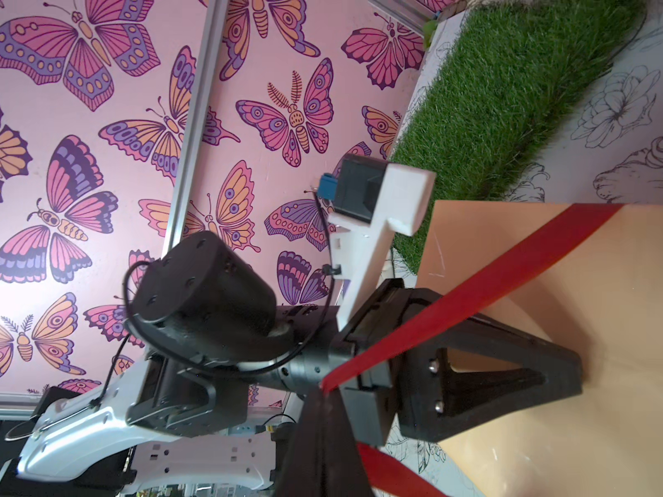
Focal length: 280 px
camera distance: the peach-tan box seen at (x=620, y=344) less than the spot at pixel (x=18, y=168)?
Yes.

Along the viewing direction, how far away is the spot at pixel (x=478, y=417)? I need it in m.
0.142 meters.

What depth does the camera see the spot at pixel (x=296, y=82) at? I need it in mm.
570 millimeters.

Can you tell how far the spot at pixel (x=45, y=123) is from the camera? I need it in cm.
48.1 centimeters.

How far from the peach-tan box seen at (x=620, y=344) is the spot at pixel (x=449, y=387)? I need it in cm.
7.4 centimeters.

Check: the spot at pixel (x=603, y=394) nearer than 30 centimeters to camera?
Yes.

